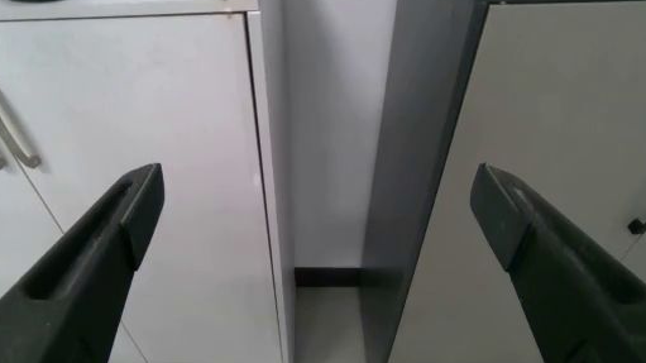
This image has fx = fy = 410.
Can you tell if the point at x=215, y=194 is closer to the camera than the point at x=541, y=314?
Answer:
No
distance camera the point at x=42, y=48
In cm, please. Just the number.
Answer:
36.4
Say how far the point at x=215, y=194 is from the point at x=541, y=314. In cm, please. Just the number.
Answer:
44.1
